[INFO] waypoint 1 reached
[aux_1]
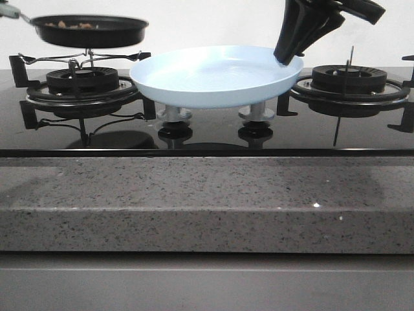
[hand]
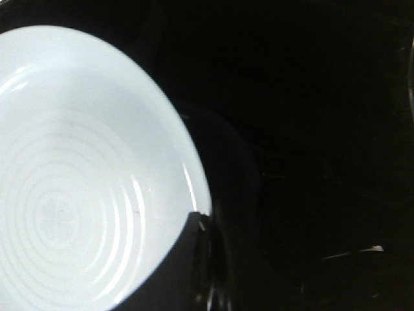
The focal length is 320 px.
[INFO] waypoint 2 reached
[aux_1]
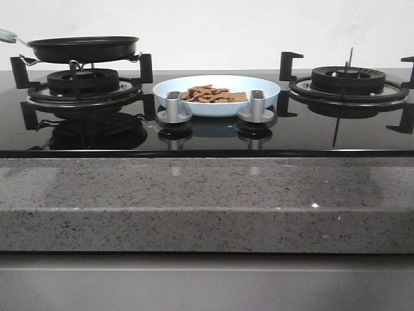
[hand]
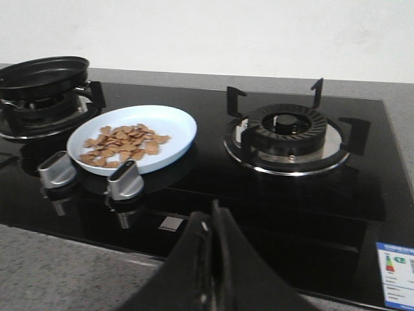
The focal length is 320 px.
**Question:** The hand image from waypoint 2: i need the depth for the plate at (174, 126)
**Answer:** Approximately 0.507 meters.

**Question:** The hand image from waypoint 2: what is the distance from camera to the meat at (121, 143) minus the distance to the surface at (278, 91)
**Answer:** That's about -0.166 meters.

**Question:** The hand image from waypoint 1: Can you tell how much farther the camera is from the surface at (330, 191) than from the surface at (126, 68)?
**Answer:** 0.034 meters more distance.

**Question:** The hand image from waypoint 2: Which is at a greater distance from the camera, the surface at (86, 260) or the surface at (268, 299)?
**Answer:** The surface at (86, 260), I'd say.

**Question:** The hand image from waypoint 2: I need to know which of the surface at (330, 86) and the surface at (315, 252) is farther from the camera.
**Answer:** The surface at (330, 86) lies farther out.

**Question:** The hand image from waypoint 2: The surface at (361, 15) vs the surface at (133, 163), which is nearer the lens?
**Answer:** The surface at (133, 163) is closer.

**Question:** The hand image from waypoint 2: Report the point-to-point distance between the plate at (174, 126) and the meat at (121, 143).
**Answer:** Around 0.090 meters, point to point.

